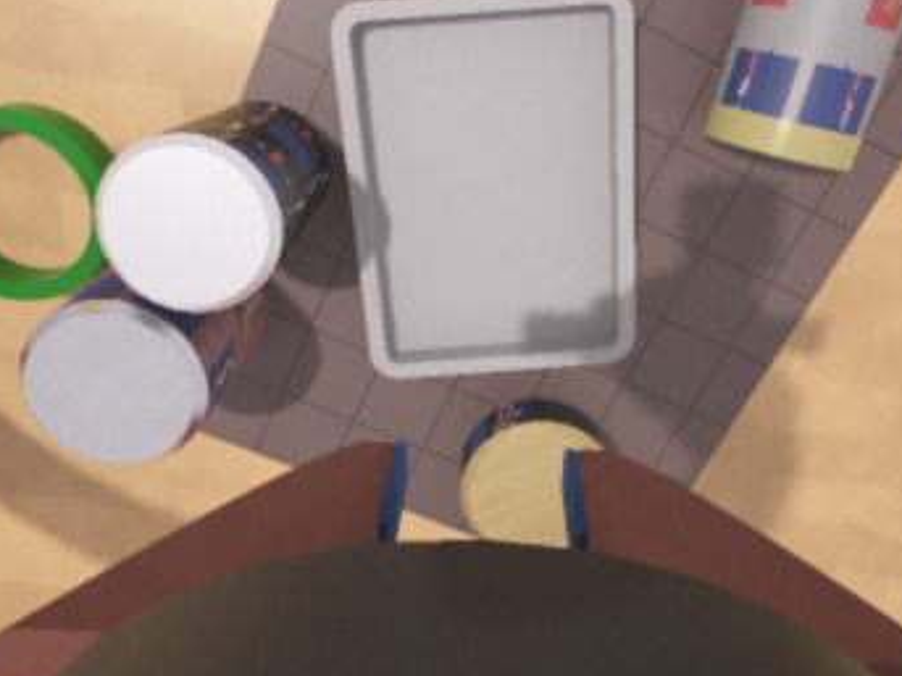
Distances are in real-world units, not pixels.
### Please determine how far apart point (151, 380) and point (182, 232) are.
3 in

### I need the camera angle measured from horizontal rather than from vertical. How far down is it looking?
67 deg

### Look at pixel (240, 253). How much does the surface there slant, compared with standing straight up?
90 deg

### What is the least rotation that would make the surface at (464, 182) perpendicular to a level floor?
90 deg

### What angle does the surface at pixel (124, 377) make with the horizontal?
0 deg

